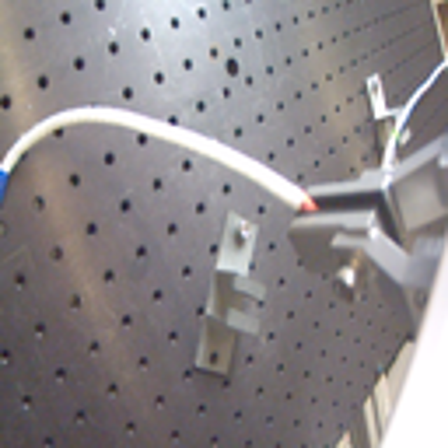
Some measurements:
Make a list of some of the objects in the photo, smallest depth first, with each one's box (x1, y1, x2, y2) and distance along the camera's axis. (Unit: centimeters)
metal bracket: [196, 214, 266, 374], 24.1 cm
metal bracket: [368, 74, 410, 150], 38.7 cm

